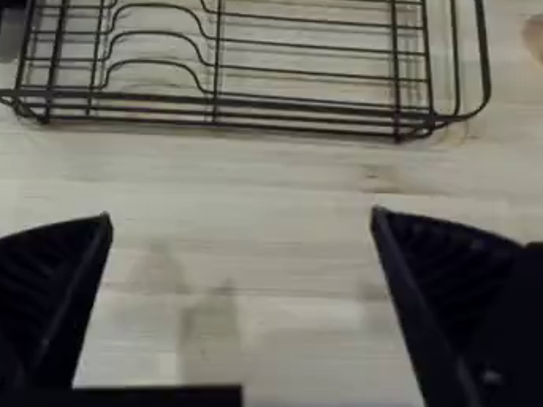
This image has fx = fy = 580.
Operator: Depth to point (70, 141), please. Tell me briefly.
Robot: Estimated at 19.6 inches.
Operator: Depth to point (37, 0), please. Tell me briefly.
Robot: Estimated at 20.8 inches.
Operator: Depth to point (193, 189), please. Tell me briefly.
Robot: Estimated at 19.6 inches.
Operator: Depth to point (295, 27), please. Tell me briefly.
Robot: Estimated at 21.6 inches.
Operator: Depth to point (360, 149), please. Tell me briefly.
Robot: Estimated at 20.6 inches.
